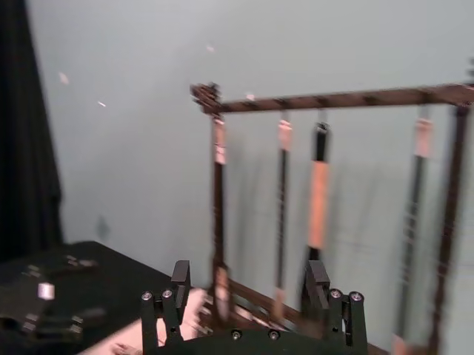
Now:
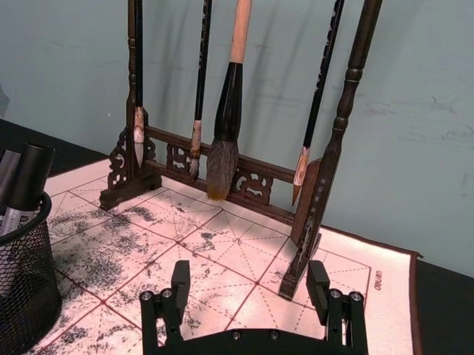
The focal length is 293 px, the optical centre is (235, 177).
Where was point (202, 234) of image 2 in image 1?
out of view
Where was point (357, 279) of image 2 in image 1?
out of view
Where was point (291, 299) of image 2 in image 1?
out of view
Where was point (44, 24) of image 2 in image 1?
[141, 174]
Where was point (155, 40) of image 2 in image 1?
[232, 188]
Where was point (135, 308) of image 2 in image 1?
out of view
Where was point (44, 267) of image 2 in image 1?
out of view
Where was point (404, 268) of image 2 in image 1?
out of view
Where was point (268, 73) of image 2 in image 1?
[343, 221]
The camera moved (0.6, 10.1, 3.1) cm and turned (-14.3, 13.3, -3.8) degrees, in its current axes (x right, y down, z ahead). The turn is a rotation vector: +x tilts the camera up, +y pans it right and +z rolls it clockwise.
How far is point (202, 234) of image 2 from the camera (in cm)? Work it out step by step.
Match in image 1: out of view, so can't triangulate
Depth by eye ≈ 35.1 cm
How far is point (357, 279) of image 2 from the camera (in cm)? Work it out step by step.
Match in image 1: out of view, so can't triangulate
Depth by eye ≈ 31.0 cm
